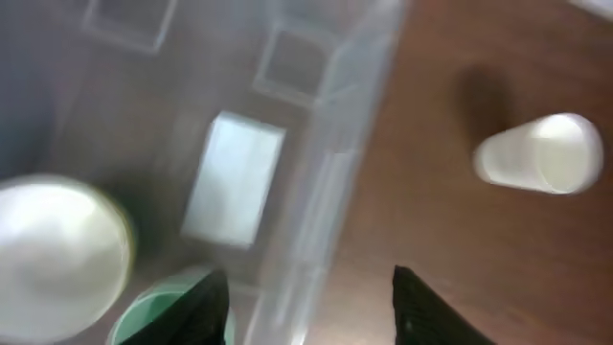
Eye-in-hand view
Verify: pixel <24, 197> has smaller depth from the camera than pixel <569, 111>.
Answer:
yes
